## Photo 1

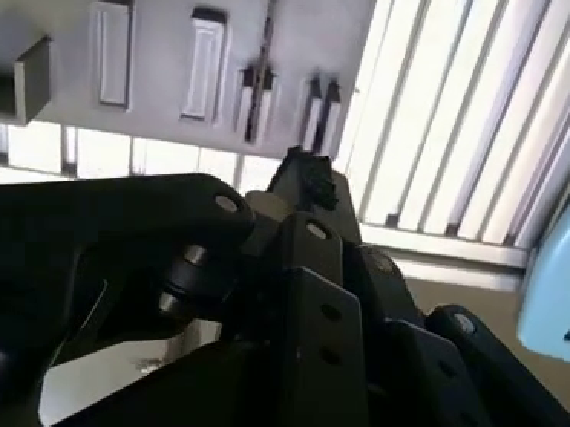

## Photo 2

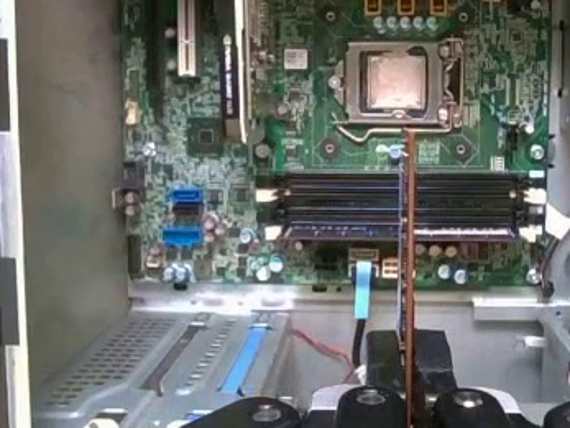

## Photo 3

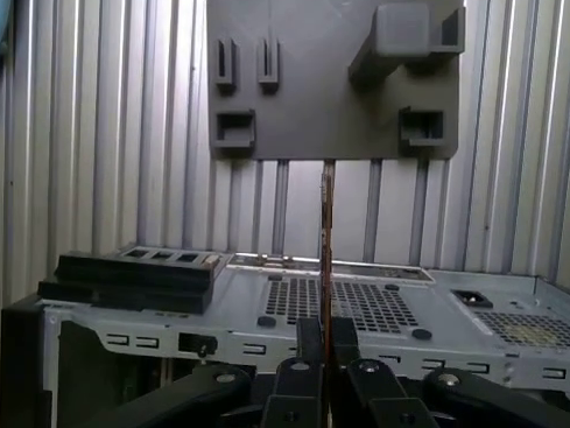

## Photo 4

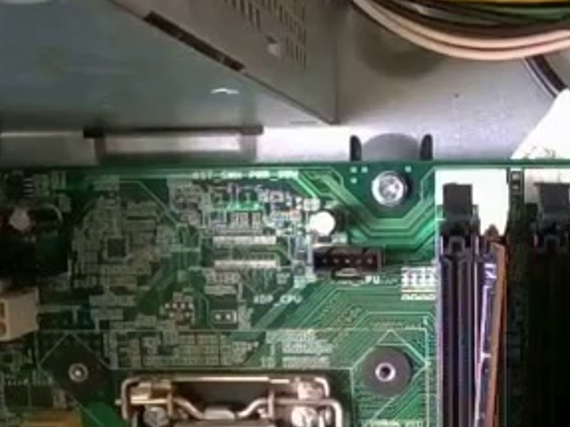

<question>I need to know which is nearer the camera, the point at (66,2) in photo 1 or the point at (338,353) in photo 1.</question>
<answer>The point at (338,353) in photo 1.</answer>
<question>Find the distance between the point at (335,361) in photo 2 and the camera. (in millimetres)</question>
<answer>410 mm.</answer>
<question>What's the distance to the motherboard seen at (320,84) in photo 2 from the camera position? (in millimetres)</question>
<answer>367 mm.</answer>
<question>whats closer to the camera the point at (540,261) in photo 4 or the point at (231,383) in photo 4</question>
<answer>The point at (540,261) in photo 4.</answer>
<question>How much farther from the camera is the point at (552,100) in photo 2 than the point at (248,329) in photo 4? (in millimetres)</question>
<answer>170 mm.</answer>
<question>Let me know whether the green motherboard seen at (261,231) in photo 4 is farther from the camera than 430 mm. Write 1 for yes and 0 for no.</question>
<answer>0</answer>
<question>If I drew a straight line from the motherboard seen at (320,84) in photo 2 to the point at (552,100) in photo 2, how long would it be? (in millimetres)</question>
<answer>135 mm.</answer>
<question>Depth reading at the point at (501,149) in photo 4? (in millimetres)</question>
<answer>185 mm.</answer>
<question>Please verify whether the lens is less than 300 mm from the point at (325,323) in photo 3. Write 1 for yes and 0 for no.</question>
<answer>1</answer>
